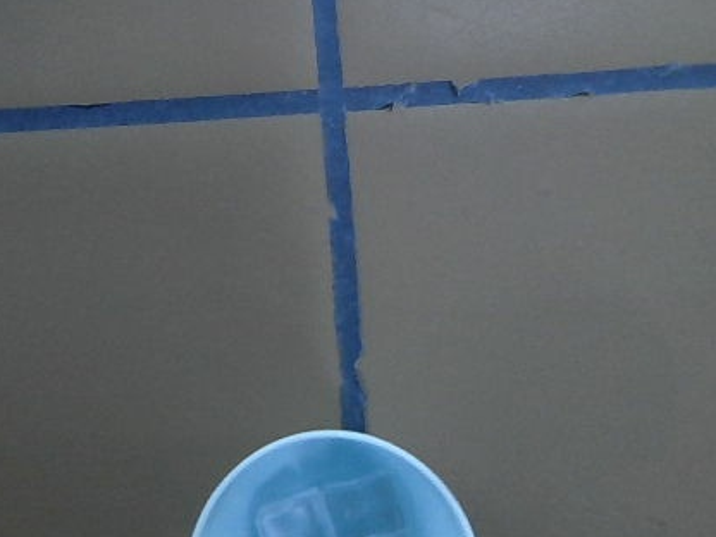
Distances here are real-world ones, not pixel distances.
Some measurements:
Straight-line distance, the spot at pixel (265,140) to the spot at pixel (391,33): 0.07m.
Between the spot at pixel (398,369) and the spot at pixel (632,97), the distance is 0.14m.
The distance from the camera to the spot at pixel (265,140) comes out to 0.31m.
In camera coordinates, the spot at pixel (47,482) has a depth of 0.29m.
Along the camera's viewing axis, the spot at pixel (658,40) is 0.32m out.
